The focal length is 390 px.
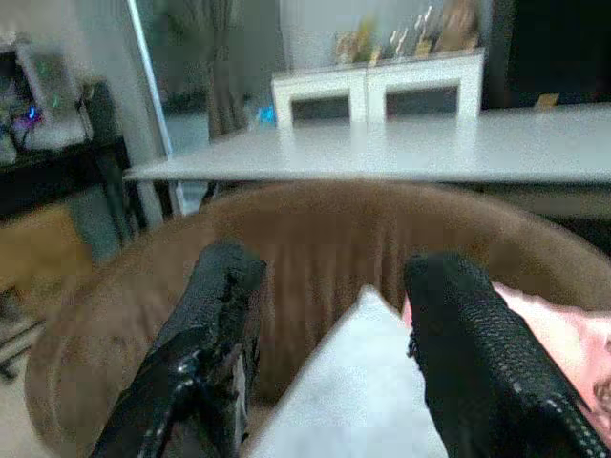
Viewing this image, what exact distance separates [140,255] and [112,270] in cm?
5.0

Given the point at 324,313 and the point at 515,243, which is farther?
the point at 324,313

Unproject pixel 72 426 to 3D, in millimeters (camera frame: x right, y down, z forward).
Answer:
(-343, 293, 568)

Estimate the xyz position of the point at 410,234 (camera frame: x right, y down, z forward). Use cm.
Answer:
(15.3, 1.1, 56.9)

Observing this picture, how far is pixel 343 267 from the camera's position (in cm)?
60.5

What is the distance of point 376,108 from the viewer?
4.273 feet

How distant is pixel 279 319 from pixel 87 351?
0.955ft

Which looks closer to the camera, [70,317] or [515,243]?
[515,243]

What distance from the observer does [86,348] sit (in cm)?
57.9

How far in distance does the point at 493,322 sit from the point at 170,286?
2.106 feet

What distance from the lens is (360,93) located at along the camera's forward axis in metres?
1.31

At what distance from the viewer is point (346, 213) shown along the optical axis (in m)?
0.63

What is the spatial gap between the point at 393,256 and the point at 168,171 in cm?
64.4

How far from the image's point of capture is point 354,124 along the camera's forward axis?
4.109 ft

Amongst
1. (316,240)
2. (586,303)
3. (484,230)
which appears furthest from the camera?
(316,240)

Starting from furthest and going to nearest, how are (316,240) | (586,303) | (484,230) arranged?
(316,240) → (484,230) → (586,303)

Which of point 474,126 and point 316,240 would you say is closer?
point 316,240

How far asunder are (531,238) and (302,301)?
0.34 m

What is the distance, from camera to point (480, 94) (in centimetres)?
116.5

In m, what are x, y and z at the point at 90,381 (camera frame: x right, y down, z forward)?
(-0.321, 0.229, 0.574)

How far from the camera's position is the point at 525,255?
476 millimetres

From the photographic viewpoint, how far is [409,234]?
570 millimetres

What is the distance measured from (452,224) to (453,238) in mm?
20
